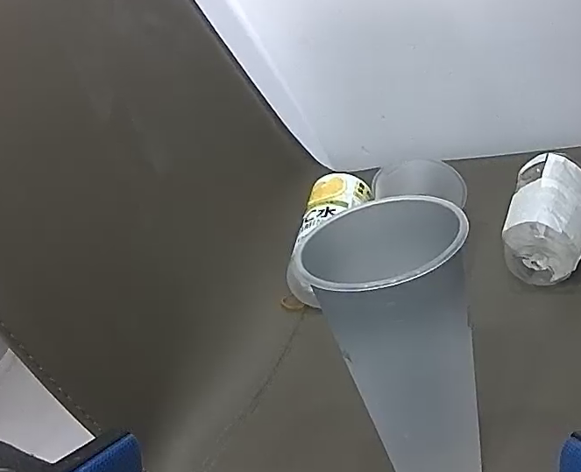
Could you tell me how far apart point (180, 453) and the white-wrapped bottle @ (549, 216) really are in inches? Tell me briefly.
Estimated: 13.1 inches.
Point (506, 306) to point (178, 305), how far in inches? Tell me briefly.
Somewhere around 10.4 inches.
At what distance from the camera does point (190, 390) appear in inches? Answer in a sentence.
Point (190, 390) sits about 19.9 inches away.
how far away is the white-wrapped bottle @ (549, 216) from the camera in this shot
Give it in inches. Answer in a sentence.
The white-wrapped bottle @ (549, 216) sits about 18.3 inches away.
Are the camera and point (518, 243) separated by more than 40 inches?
no
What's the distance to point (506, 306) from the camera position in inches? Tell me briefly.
19.3 inches from the camera.
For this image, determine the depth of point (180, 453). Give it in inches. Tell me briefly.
Somewhere near 18.6 inches.
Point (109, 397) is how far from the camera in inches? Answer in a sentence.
Point (109, 397) sits about 18.0 inches away.
